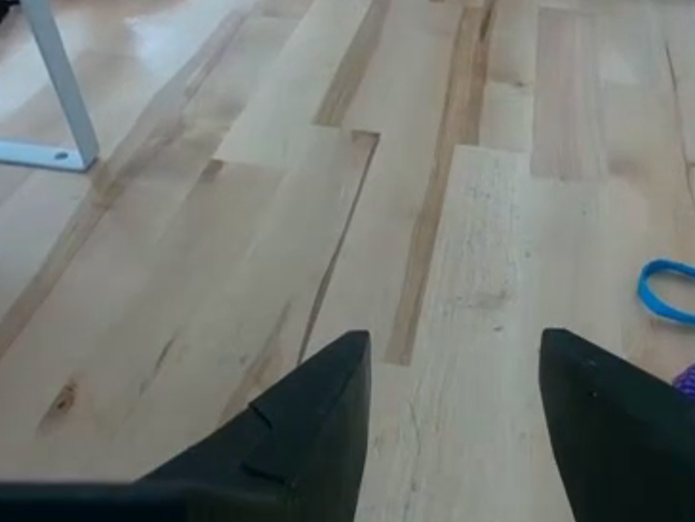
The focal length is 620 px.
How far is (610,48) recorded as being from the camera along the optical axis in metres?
0.43

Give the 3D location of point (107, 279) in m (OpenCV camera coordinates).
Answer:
(-0.108, 0.008, 0.292)

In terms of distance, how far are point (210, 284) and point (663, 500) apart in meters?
0.24

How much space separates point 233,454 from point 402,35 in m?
0.43

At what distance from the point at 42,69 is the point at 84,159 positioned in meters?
0.12

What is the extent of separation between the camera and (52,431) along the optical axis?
0.24 metres

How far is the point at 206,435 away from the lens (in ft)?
0.77

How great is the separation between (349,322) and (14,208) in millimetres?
187

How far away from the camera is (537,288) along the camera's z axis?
277 millimetres

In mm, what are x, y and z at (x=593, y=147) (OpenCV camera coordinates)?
(145, -67, 349)

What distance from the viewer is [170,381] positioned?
25.2 cm

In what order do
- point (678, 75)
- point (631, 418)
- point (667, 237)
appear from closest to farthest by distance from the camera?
point (631, 418), point (667, 237), point (678, 75)

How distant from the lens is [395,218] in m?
0.31

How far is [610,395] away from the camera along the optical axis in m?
0.08

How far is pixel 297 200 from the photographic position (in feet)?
1.06

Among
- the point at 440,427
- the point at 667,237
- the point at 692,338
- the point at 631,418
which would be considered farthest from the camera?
the point at 667,237

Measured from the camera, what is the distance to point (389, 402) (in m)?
0.24

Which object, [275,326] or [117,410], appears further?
[275,326]

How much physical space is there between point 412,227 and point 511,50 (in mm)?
200

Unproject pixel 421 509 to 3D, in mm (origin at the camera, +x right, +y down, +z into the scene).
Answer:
(26, 85, 212)

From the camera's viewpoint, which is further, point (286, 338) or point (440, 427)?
point (286, 338)

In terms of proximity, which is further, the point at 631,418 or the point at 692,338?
the point at 692,338

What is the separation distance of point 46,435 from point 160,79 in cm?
25.3
